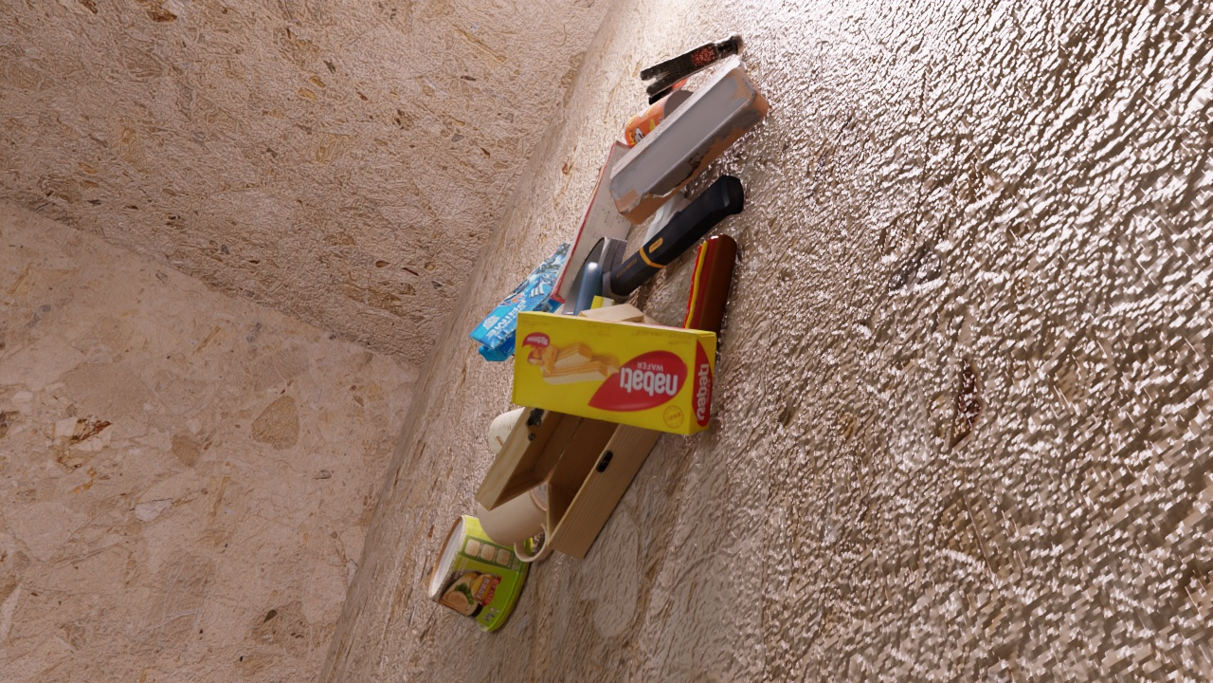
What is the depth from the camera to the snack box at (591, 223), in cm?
136.8
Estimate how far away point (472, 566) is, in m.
1.111
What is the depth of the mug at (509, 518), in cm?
109.1
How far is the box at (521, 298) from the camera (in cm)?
143.4
